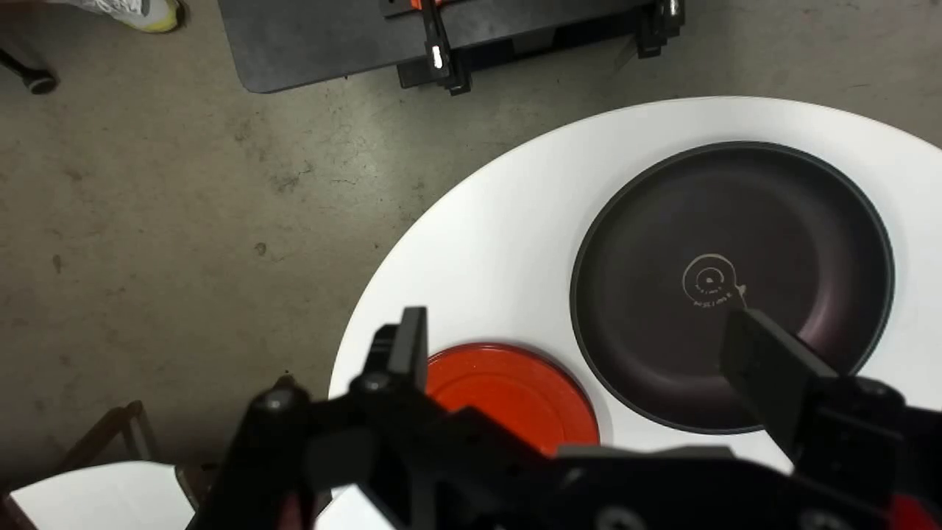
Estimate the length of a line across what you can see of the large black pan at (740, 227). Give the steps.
Physical size ≈ 30.8 cm
Edge pixels: (589, 364), (869, 202)
Apparent size = √((869 - 589)² + (364 - 202)²) = 323 px
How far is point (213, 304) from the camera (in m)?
1.582
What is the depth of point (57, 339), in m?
1.669
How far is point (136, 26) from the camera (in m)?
1.352
